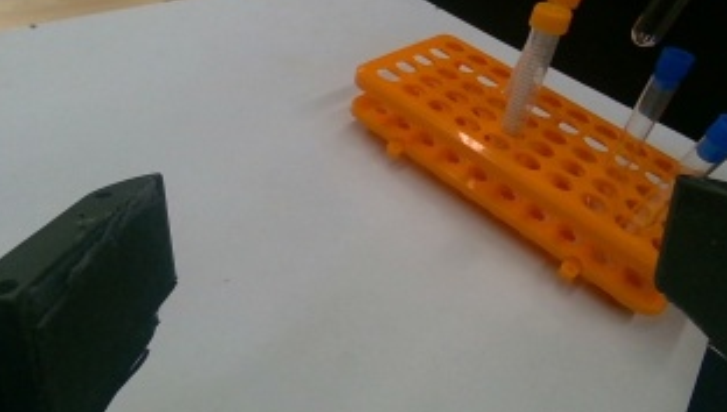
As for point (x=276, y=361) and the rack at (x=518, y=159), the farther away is the rack at (x=518, y=159).
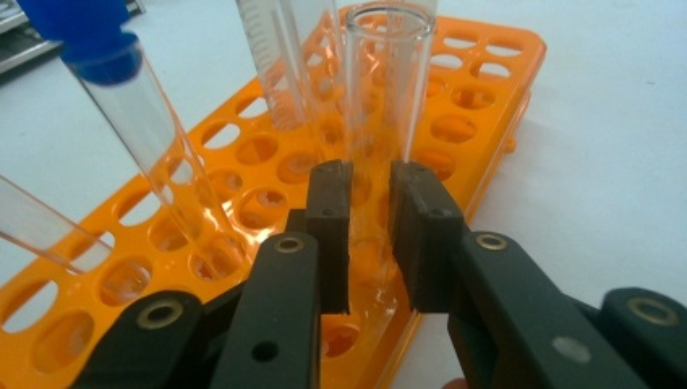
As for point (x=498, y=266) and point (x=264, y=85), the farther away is point (x=264, y=85).
